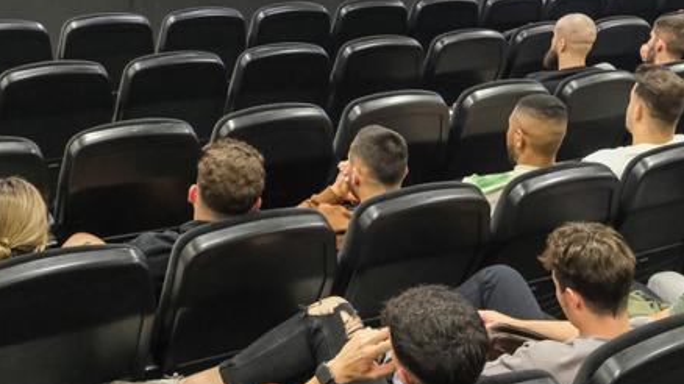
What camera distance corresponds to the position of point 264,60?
4.51 metres

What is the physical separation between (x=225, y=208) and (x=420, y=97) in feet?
4.08

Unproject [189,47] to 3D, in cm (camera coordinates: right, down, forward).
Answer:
(-82, -78, 535)

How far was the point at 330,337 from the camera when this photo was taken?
2385 mm

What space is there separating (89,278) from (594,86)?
104 inches

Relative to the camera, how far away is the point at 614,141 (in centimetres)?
448

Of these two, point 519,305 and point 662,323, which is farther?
point 519,305

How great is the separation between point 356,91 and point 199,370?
2.42 metres

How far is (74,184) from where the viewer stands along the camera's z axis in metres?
3.28

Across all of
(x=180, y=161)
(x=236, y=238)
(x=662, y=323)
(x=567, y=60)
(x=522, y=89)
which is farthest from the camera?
(x=567, y=60)

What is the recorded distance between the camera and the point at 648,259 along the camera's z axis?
3.43 meters

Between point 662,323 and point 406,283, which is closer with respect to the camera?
point 662,323

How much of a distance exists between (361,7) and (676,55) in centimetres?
187

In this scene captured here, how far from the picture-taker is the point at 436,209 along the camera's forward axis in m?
2.73

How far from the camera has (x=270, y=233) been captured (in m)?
2.48

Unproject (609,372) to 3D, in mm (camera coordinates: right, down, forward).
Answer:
(526, 353, 1922)

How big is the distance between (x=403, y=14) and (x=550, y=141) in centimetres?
274

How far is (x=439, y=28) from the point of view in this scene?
20.4ft

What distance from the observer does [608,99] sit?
4.29 meters

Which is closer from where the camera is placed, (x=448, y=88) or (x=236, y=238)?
(x=236, y=238)

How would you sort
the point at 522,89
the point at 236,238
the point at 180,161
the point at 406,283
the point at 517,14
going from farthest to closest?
the point at 517,14, the point at 522,89, the point at 180,161, the point at 406,283, the point at 236,238

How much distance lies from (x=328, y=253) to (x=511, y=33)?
3391 millimetres

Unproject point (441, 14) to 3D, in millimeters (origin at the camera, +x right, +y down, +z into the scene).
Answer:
(632, -1128, 6192)
